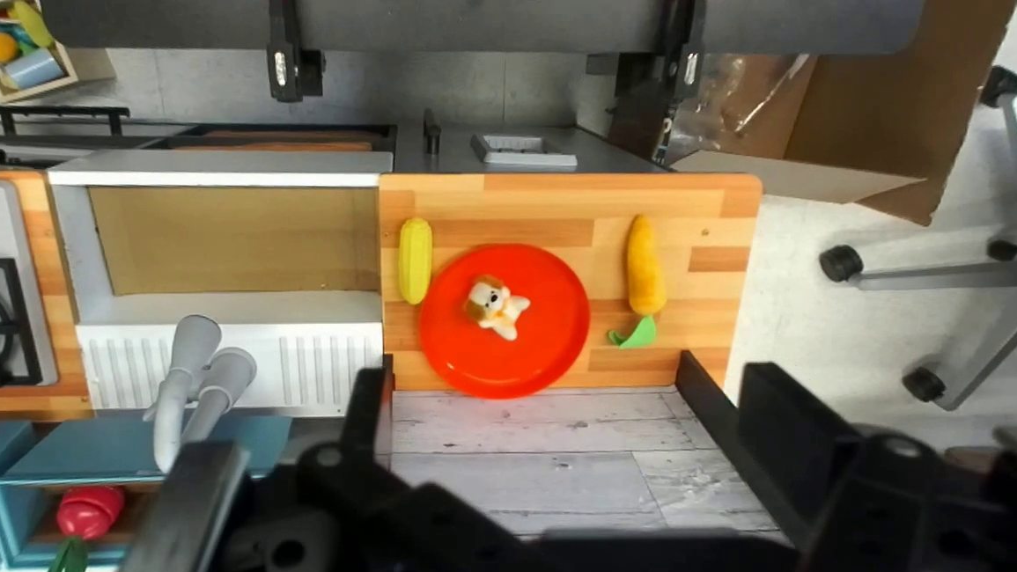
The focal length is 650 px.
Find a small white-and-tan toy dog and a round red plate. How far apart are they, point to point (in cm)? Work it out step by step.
Small white-and-tan toy dog: at (497, 307), depth ~ 62.3 cm
Round red plate: at (541, 347), depth ~ 68.0 cm
Difference across the image ~ 6.4 cm
Depth difference = 68.0 - 62.3 = 5.7 cm
Distance = sqrt(difference across the image**2 + depth difference**2) = sqrt(6.4**2 + 5.7**2) = 8.6 cm
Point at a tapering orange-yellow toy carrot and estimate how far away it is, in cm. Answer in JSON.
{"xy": [644, 267], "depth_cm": 63.8}
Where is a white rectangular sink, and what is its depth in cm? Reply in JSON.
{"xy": [219, 179], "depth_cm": 66.0}
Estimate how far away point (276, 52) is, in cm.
41.6
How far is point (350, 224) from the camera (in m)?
0.76
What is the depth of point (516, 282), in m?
0.66
